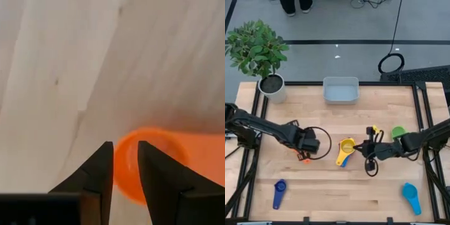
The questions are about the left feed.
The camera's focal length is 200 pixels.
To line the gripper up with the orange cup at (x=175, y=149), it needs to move 37 mm right.
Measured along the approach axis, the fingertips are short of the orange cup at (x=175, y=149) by 32 mm.
